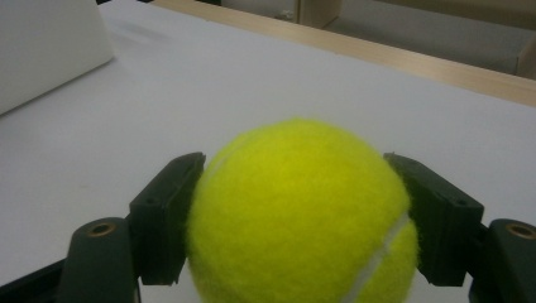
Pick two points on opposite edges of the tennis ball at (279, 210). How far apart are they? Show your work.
Real size ≈ 5.8 cm
Edges: (191, 210), (407, 210)
Apparent size = 407 - 191 = 216 px
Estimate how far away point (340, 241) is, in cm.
6.3
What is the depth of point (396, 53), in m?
0.35
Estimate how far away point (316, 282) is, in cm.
6.2
